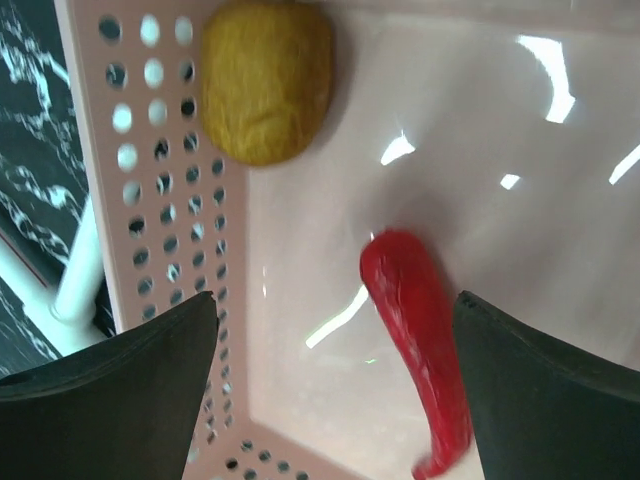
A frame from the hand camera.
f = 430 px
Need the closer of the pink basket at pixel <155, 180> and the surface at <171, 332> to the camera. The surface at <171, 332>
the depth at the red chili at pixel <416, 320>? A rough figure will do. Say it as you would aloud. Seventeen centimetres
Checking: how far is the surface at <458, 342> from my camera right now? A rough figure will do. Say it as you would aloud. Fourteen centimetres
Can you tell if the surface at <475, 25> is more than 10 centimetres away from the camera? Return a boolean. True
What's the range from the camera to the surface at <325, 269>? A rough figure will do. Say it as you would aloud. Twenty-three centimetres
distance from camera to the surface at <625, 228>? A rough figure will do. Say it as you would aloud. Fifteen centimetres
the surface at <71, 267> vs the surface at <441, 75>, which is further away The surface at <71, 267>
